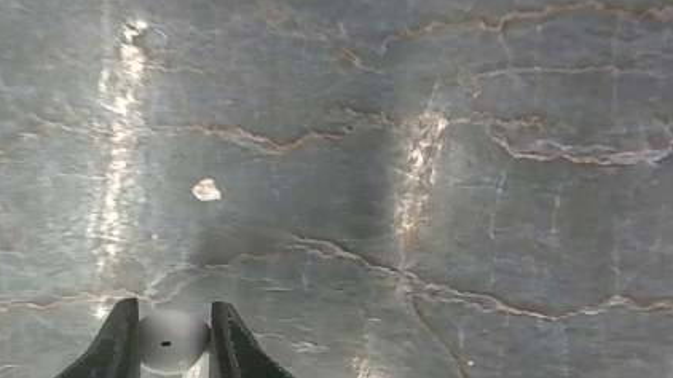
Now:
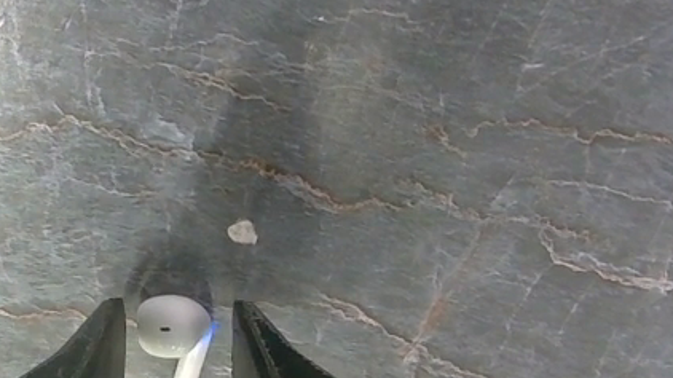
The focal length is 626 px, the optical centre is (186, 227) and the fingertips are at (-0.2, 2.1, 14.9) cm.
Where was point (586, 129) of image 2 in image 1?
[491, 18]
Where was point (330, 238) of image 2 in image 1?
[284, 179]
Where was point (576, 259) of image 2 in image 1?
[537, 148]
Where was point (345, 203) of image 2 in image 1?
[287, 143]
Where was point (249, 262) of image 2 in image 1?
[219, 217]
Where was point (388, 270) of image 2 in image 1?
[348, 199]
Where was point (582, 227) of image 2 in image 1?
[529, 114]
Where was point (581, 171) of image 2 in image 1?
[503, 58]
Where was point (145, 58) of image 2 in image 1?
[91, 59]
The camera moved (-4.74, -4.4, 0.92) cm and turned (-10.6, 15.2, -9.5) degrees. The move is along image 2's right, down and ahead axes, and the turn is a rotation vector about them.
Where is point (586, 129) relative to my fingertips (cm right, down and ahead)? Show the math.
Same point in image 1: (491, 18)
Lens distortion: small
Corrected for the turn = (491, 18) rotated by (10.6, -15.2, 9.5) degrees = (357, -52)
Parallax in x = 357 - 586 = -229 px
Pixels from centre = 357 - 186 = 171 px
Depth = (focal length * move right - pixels from centre * move ahead) / parallax = (626 * (-4.74) - 171 * 0.92) / (-229) = (-2967.24 - 157.32) / (-229) = -3124.56 / (-229) = 13.6 cm
Right of the camera ≈ 8.8 cm
Down from the camera ≈ -2.2 cm
Offset = (right, down, depth) - fingertips = (8.8, -2.2, 13.6) - (-0.2, 2.1, 14.9) = (9.0, -4.3, -1.3) cm
Between the fingers? no
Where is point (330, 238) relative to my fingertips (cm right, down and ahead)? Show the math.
Same point in image 1: (284, 179)
Lens distortion: small
Corrected for the turn = (284, 179) rotated by (10.6, -15.2, 9.5) degrees = (134, 64)
Parallax in x = 134 - 330 = -196 px
Pixels from centre = 134 - 186 = -52 px
Depth = (focal length * move right - pixels from centre * move ahead) / parallax = (626 * (-4.74) - (-52) * 0.92) / (-196) = (-2967.24 - (-47.84)) / (-196) = -2919.4 / (-196) = 14.9 cm
Right of the camera = (x - centre x) * depth / focal length = (330 - 186) * 14.9 / 626 = 3.4 cm
Down from the camera = (y - centre y) * depth / focal length = (238 - 227) * 14.9 / 626 = 0.3 cm
Offset = (right, down, depth) - fingertips = (3.4, 0.3, 14.9) - (-0.2, 2.1, 14.9) = (3.6, -1.8, 0.0) cm
Between the fingers? maybe
